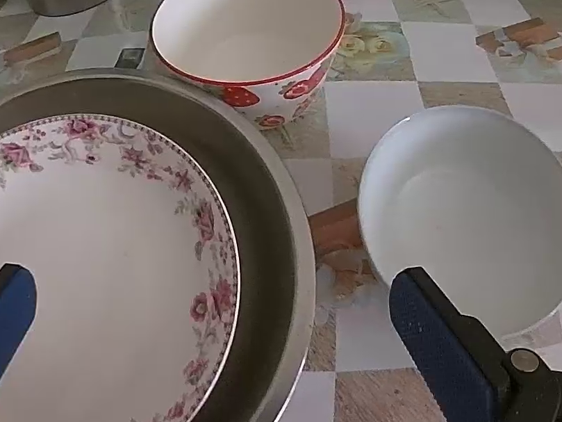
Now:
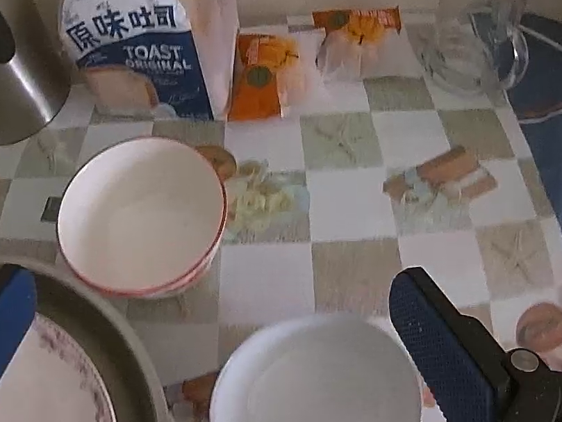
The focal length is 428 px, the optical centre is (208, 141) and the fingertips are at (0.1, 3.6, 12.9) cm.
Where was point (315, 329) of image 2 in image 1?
[455, 129]
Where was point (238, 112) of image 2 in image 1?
out of view
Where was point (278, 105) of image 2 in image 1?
out of view
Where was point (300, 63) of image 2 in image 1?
out of view
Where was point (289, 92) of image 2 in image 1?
out of view
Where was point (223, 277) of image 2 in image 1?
[330, 113]
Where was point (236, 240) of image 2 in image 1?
[340, 77]
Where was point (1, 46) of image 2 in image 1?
out of view
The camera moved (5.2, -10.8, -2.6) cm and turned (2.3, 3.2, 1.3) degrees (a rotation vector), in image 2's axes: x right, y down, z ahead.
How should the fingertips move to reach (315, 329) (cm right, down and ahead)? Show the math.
In image 1: (455, 129)
Lens distortion: too large to triangulate
Depth by eye ≈ 22.0 cm
Right of the camera ≈ 6.0 cm
Down from the camera ≈ 10.6 cm
Offset = (right, down, depth) - fingertips = (6.0, 10.6, 22.0) - (0.1, 3.6, 12.9) = (5.9, 7.0, 9.1) cm
Would closing now pinch that exact spot? no
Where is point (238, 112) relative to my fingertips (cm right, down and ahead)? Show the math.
In image 1: out of view, so can't triangulate
Depth by eye ≈ 37.0 cm
Right of the camera = (x - centre x) * depth / focal length = (238 - 208) * 37.0 / 428 = 2.6 cm
Down from the camera = (y - centre y) * depth / focal length = (112 - 141) * 37.0 / 428 = -2.5 cm
Offset = (right, down, depth) - fingertips = (2.6, -2.5, 37.0) - (0.1, 3.6, 12.9) = (2.5, -6.1, 24.1) cm
Would closing now pinch that exact spot? no
